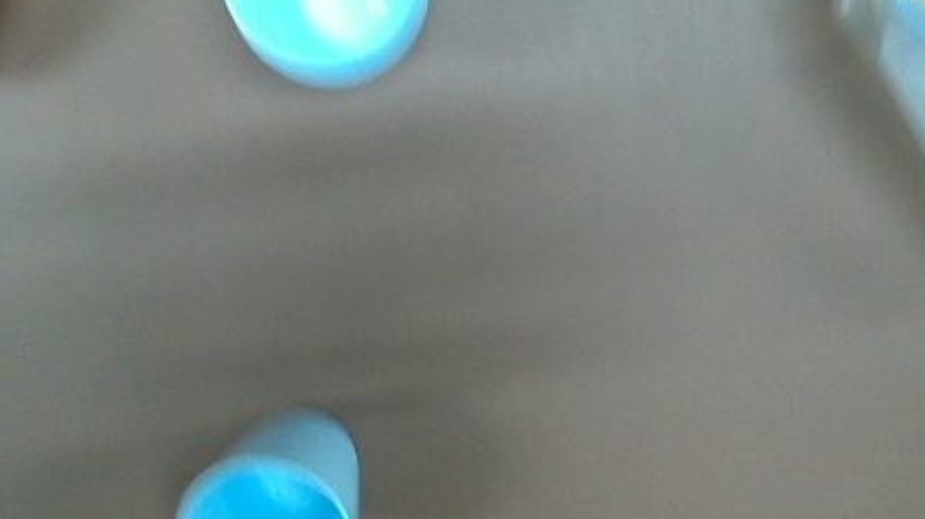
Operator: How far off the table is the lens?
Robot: 403 millimetres
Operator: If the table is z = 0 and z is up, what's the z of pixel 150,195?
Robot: 0 millimetres
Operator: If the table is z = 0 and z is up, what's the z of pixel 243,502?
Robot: 22 millimetres
